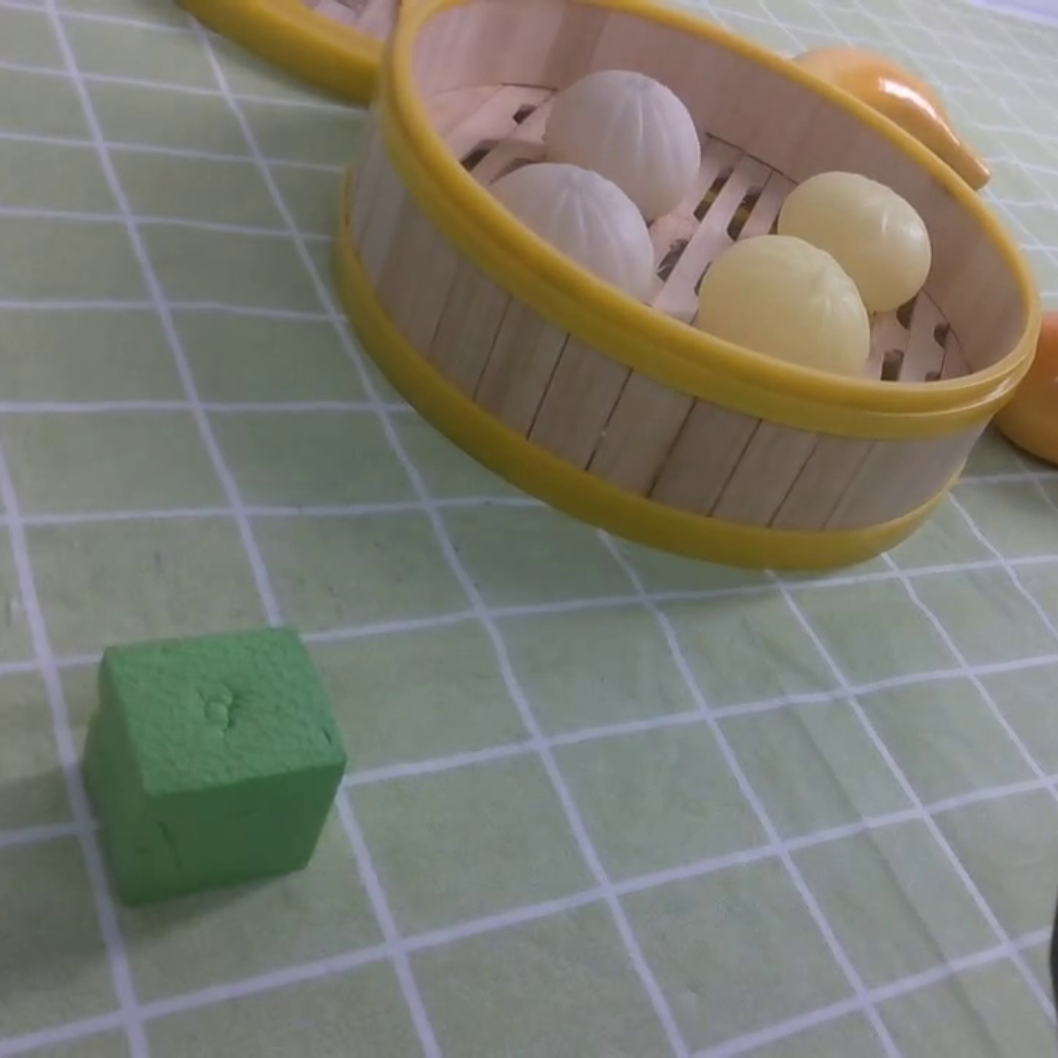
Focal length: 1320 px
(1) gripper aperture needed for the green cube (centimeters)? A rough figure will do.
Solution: 5 cm
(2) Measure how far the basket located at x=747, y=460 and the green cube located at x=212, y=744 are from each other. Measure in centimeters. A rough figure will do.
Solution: 16 cm
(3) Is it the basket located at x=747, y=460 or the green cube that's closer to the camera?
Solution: the green cube
